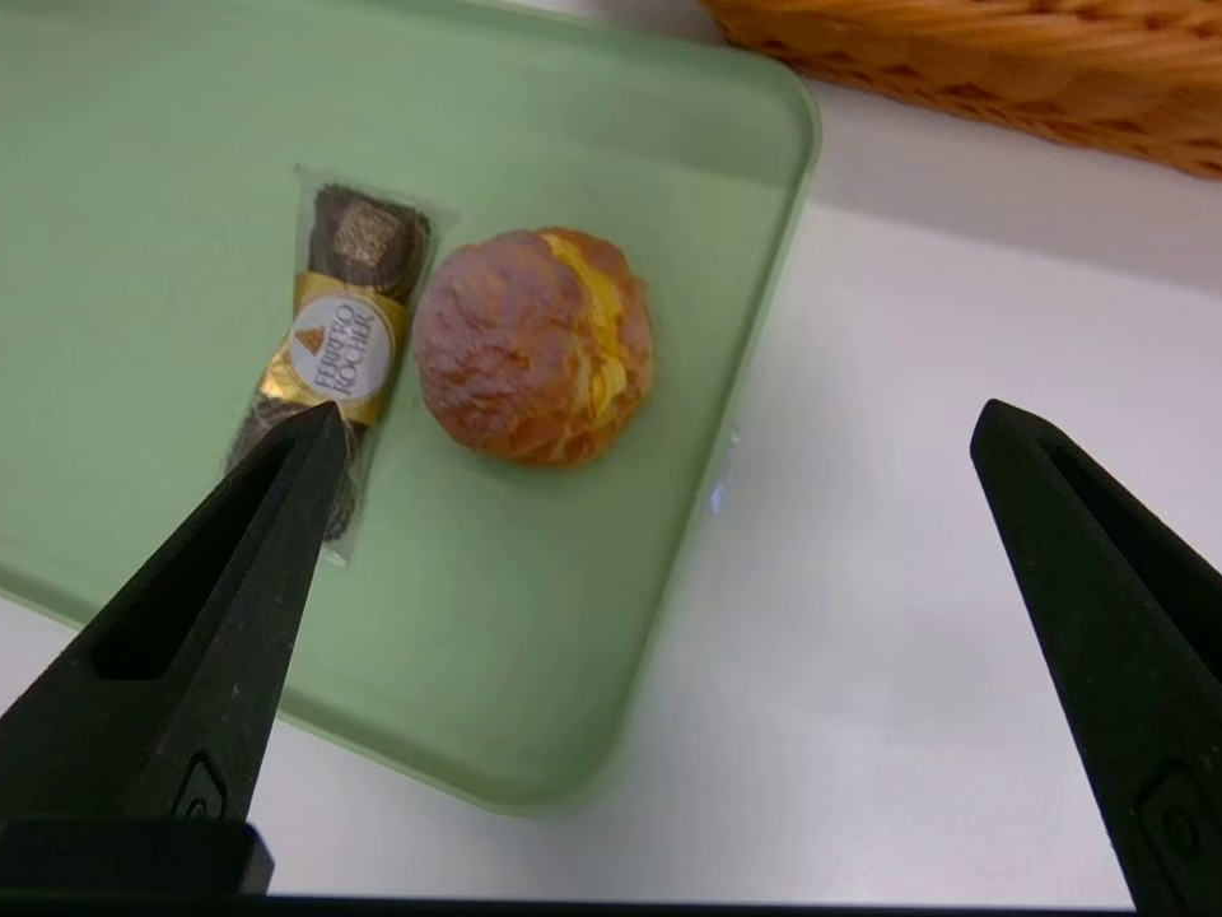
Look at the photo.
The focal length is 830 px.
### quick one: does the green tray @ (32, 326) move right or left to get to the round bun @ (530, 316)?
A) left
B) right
B) right

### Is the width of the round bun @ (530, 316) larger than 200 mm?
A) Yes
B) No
B) No

